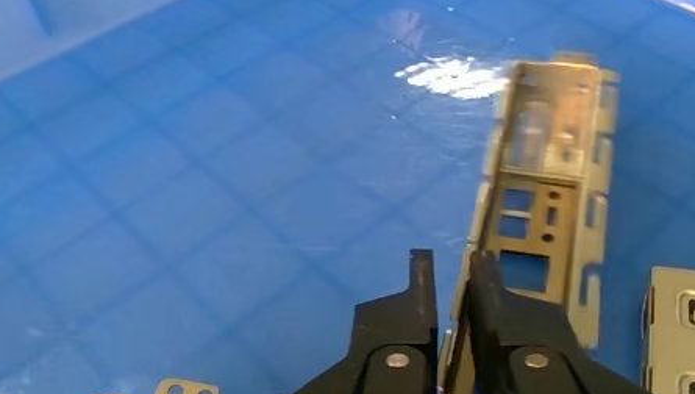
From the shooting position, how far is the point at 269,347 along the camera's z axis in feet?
0.611

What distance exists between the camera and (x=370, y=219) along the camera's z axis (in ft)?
0.702

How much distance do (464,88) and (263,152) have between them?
0.077 m

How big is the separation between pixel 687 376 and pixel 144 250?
0.520 ft

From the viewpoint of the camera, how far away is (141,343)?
192 mm

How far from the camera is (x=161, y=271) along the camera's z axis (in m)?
0.209

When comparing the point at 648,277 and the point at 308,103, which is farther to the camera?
the point at 308,103

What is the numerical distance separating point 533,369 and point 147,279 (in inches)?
5.19

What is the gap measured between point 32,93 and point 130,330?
0.417 feet

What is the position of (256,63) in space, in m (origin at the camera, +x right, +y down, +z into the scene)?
(-0.035, -0.051, 0.277)

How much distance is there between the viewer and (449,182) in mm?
221

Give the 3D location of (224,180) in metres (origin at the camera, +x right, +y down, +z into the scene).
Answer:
(-0.040, -0.005, 0.234)

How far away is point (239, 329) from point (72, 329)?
0.048 m

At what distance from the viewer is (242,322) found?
19.3 centimetres

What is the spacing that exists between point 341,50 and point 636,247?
0.461 feet

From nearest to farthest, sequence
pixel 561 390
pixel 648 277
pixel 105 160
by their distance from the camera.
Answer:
pixel 561 390
pixel 648 277
pixel 105 160

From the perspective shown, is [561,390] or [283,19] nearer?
[561,390]

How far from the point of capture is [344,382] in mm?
114

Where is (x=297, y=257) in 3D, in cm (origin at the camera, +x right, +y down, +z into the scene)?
(-1.5, 1.9, 20.7)

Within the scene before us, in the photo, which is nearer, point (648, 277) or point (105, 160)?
point (648, 277)

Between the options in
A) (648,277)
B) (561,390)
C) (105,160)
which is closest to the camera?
(561,390)

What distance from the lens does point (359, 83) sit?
0.859 ft

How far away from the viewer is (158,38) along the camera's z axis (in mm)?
296
